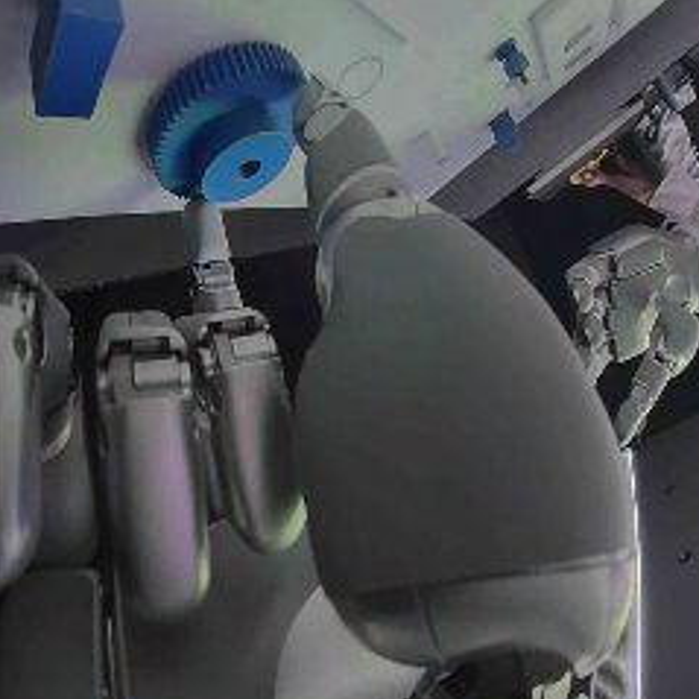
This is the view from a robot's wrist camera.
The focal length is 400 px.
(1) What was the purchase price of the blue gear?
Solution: The photo cannot show that.
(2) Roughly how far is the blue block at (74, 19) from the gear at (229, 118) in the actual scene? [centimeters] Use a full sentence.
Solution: The segment joining the blue block at (74, 19) and the gear at (229, 118) has a length of 6.5 centimeters.
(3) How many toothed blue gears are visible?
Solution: One.
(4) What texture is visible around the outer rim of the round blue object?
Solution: The outer rim is ridged with evenly spaced teeth.
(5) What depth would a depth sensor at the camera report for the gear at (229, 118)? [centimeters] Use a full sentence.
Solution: In camera coordinates, the gear at (229, 118) has a depth of 10.6 centimeters.
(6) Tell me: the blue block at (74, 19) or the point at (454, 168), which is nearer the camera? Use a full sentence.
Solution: Between the point at (454, 168) and the blue block at (74, 19), the nearer to the camera turns out to be the blue block at (74, 19).
